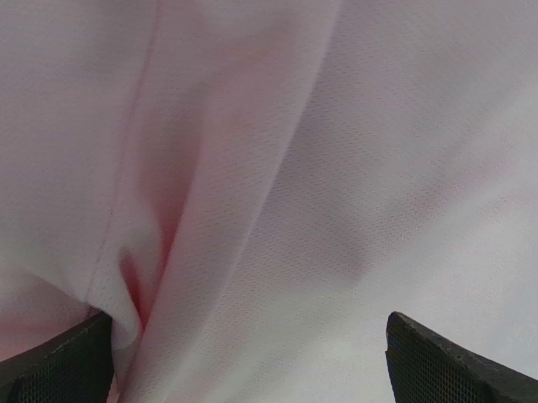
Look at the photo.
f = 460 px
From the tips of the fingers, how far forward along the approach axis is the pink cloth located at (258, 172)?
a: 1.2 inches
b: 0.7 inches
b
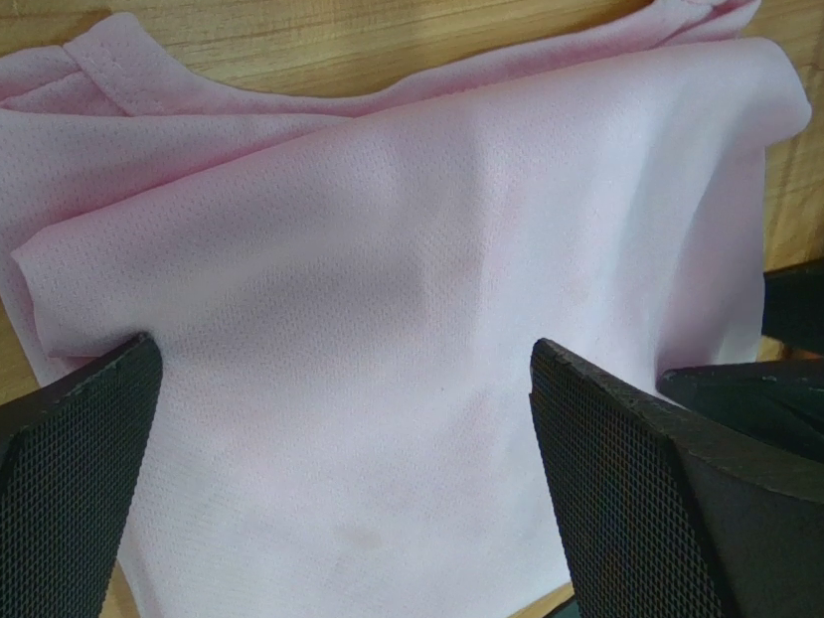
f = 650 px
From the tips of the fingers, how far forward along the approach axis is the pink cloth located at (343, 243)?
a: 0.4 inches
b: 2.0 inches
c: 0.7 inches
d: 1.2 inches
d
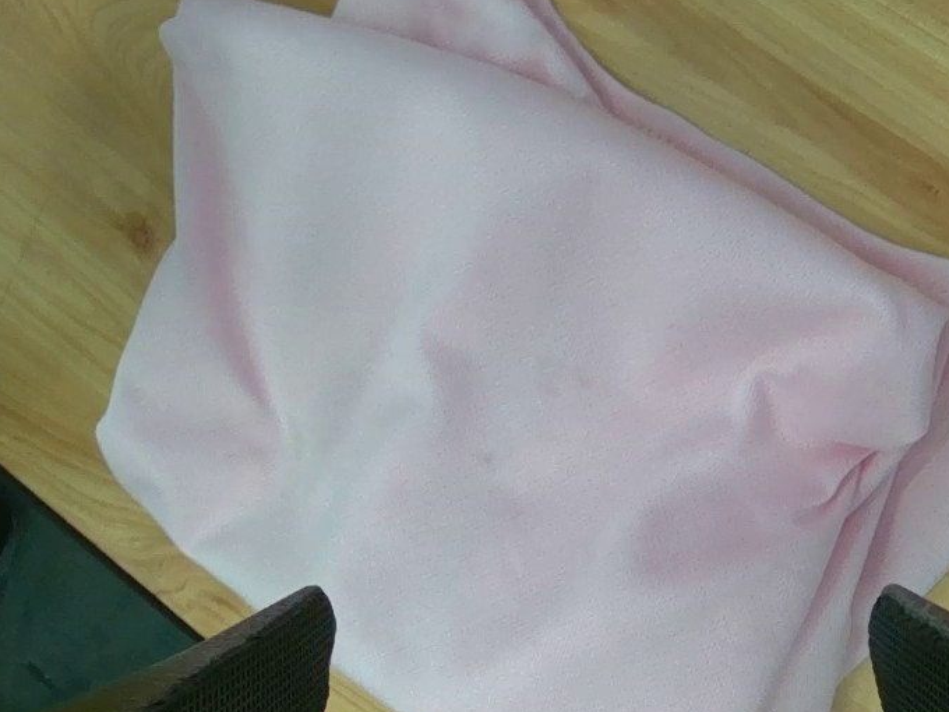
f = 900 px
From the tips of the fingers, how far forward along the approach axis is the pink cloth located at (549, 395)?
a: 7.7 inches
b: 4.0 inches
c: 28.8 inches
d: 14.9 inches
b
